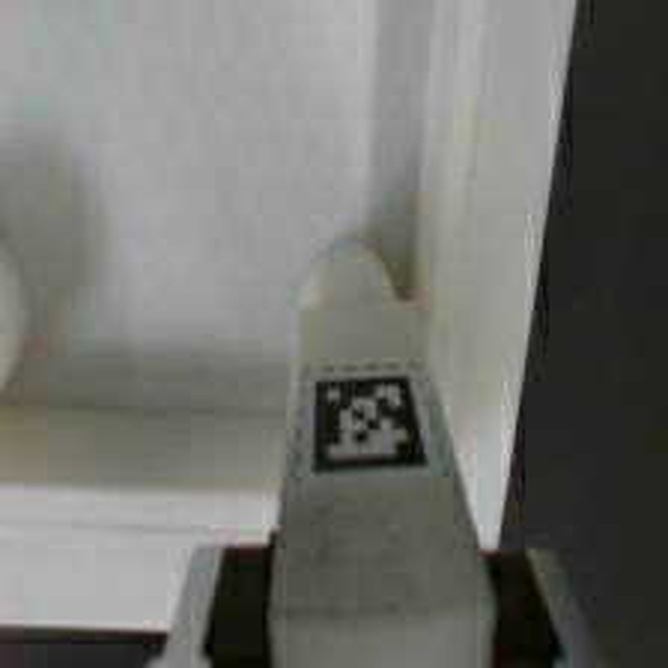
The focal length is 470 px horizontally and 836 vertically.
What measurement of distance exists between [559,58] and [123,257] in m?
0.13

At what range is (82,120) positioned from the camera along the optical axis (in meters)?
0.14

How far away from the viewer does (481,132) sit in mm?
118

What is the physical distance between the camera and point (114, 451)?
5.57 inches

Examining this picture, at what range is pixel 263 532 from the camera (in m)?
0.14

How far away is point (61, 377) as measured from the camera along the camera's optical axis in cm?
15.3

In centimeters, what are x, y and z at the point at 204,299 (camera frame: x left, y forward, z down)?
(4.3, 15.0, -0.5)

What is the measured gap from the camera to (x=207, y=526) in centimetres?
13.9

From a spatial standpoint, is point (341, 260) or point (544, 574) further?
point (341, 260)

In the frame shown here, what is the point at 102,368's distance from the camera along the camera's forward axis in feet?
0.50

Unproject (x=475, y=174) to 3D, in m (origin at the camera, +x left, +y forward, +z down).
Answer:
(-0.035, 0.120, -0.022)

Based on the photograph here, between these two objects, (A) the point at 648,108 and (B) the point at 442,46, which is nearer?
(B) the point at 442,46

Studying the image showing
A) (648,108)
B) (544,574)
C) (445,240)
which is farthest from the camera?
(648,108)

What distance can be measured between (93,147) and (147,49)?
2.3cm

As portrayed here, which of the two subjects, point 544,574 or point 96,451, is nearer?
point 544,574

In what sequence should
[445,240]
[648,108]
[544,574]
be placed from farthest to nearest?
[648,108] → [445,240] → [544,574]

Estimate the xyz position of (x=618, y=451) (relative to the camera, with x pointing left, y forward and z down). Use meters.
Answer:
(-0.104, 0.175, 0.026)

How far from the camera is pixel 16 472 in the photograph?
0.14 m

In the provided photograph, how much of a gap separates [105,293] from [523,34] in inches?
4.98

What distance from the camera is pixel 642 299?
0.534 ft

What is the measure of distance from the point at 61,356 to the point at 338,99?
3.90 inches

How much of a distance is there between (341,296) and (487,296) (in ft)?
0.13

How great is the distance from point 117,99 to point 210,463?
65 mm
